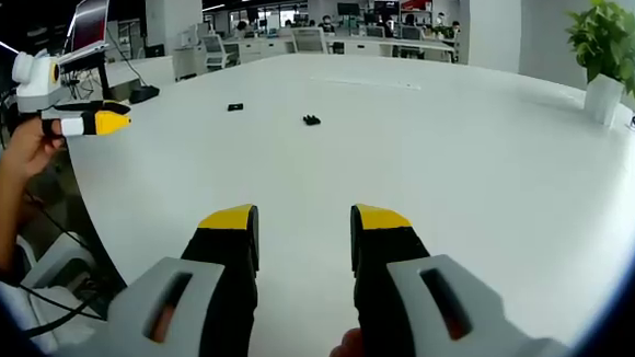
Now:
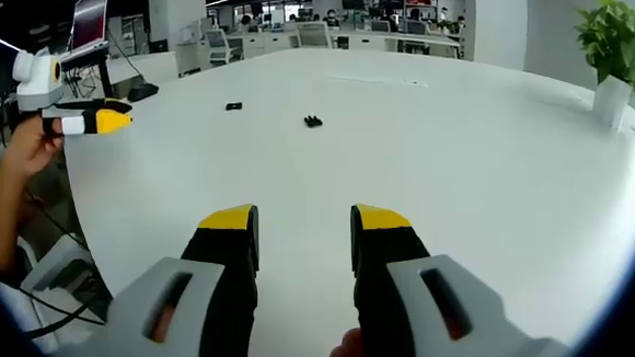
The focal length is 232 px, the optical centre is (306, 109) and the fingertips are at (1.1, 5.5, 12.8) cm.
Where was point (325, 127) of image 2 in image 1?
[322, 127]
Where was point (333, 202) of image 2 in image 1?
[332, 202]
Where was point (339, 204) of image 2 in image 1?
[338, 204]
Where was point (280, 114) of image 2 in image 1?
[279, 116]
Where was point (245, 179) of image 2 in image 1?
[244, 180]
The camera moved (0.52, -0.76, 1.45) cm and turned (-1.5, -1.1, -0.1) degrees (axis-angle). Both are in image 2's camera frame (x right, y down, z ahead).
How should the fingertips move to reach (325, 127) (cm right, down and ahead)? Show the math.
In image 1: (322, 127)
Lens distortion: small
With the camera's turn undone = (322, 127) rotated by (1.5, 1.1, 0.1) degrees = (326, 121)
Parallax in y = 121 - 127 = -6 px, too small to triangulate
Estimated depth ~ 32.3 cm
Right of the camera = (x - centre x) * depth / focal length = (325 - 306) * 32.3 / 232 = 2.6 cm
Down from the camera = (y - centre y) * depth / focal length = (127 - 109) * 32.3 / 232 = 2.5 cm
Offset = (right, down, depth) - fingertips = (2.6, 2.5, 32.3) - (1.1, 5.5, 12.8) = (1.5, -3.0, 19.5) cm
Would closing now pinch that exact spot? no
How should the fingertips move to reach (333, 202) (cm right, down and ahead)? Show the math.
In image 1: (332, 202)
Lens distortion: small
With the camera's turn undone = (332, 202) rotated by (1.5, 1.1, 0.1) degrees = (336, 195)
Parallax in y = 195 - 202 = -7 px, too small to triangulate
Estimated depth ~ 18.8 cm
Right of the camera ~ 2.3 cm
Down from the camera ~ 8.0 cm
Offset = (right, down, depth) - fingertips = (2.3, 8.0, 18.8) - (1.1, 5.5, 12.8) = (1.2, 2.5, 6.0) cm
Would closing now pinch that exact spot? no
